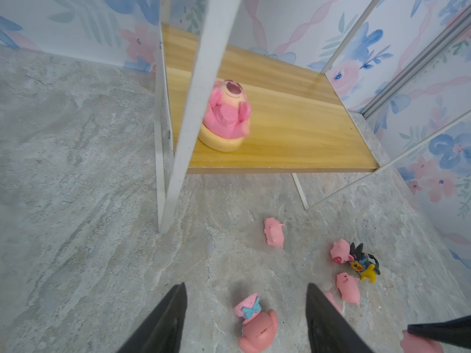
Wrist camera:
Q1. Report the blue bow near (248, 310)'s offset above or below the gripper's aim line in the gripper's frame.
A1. Down by 166 mm

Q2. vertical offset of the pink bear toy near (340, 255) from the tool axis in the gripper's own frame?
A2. Down by 192 mm

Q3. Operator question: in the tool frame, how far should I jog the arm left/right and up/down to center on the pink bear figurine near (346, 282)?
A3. Right by 176 mm, then down by 216 mm

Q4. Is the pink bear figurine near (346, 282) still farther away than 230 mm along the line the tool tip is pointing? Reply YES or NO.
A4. NO

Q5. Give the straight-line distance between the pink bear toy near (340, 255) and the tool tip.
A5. About 328 mm

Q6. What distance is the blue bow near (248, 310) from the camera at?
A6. About 253 mm

